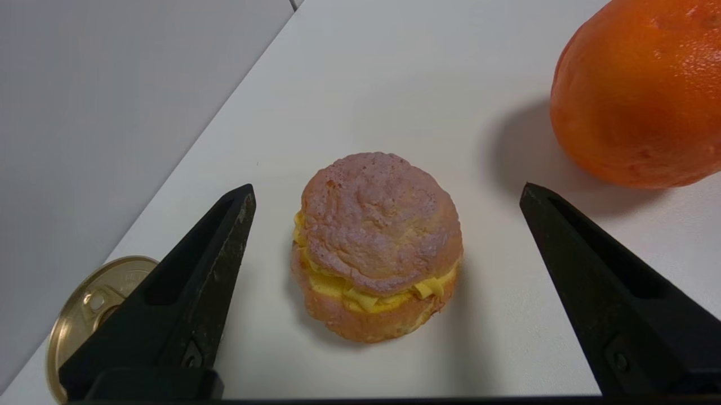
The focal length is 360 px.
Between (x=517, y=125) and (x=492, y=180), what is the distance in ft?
0.120

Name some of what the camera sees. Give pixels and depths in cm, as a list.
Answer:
- small gold-topped can (84, 304): 16.8 cm
- bun (377, 247): 12.7 cm

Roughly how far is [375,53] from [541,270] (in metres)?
0.169

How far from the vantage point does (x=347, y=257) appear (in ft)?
0.424

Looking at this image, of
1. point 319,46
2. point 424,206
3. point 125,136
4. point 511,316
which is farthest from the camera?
point 319,46

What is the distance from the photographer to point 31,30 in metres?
0.157

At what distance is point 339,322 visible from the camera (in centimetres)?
14.5

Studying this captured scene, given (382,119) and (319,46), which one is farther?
(319,46)

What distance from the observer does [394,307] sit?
13.8 cm

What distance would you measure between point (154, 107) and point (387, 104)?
14.1 centimetres

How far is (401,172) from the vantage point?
0.446ft

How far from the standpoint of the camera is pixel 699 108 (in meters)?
0.111

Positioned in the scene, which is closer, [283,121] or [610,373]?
[610,373]

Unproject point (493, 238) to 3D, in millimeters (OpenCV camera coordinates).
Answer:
(67, 19, 176)

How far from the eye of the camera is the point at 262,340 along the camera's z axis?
0.186m

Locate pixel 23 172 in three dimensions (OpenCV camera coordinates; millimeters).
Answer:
(-161, -13, 174)

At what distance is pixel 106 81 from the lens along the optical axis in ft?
0.622
